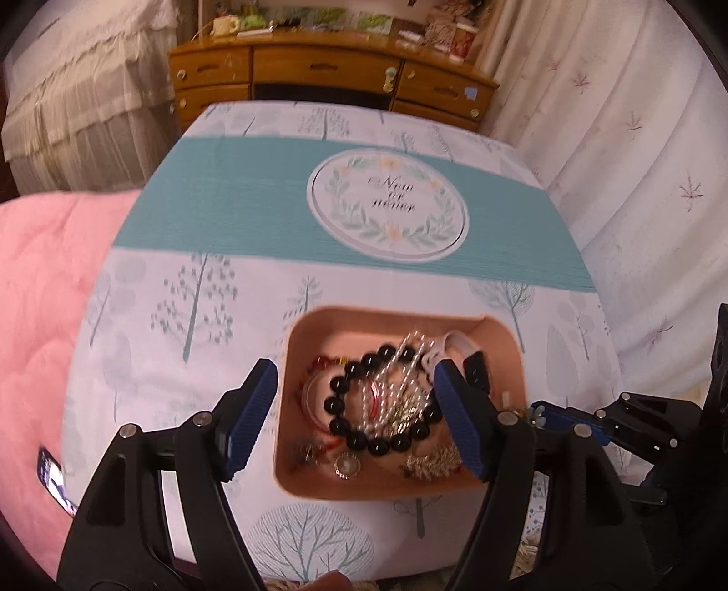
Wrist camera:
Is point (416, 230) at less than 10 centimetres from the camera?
No.
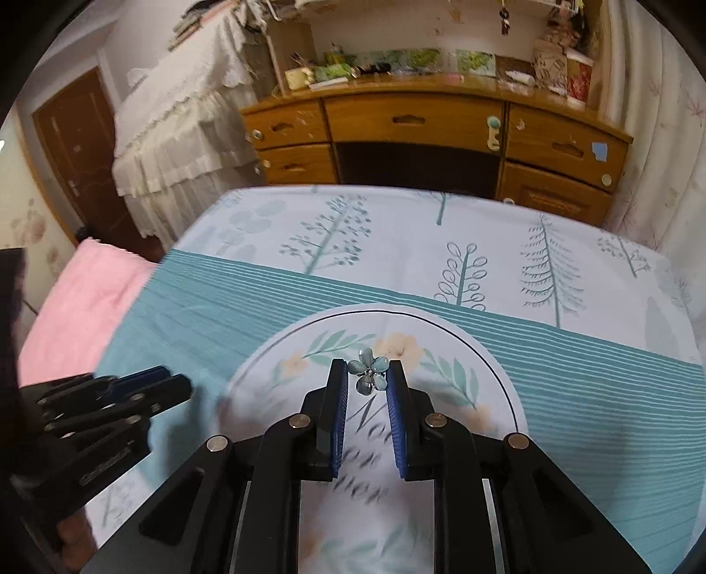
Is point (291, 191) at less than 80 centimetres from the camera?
Yes.
